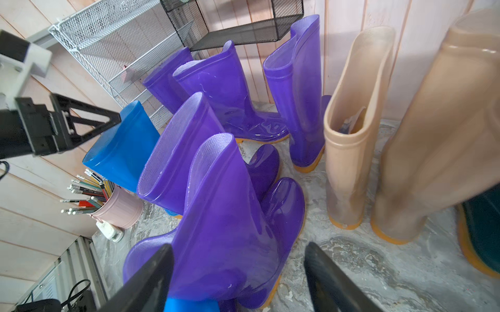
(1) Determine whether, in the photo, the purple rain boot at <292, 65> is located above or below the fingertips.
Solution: Above.
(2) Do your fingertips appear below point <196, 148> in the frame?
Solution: Yes.
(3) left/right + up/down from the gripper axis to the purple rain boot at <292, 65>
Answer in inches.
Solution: Right: 2.8 in and up: 3.2 in.
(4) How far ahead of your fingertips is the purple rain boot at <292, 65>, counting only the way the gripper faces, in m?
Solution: Roughly 0.208 m.
